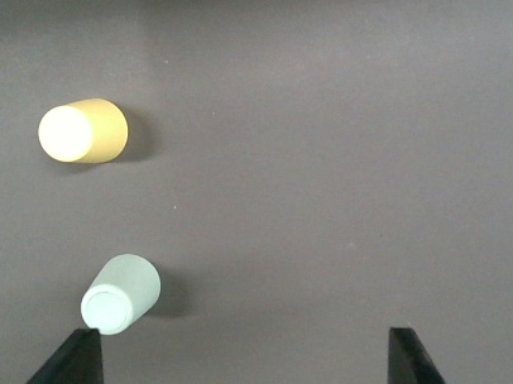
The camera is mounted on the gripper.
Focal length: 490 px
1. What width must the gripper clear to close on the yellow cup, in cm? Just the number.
6.8
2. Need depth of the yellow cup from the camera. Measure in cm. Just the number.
48.9
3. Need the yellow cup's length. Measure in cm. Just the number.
10.1
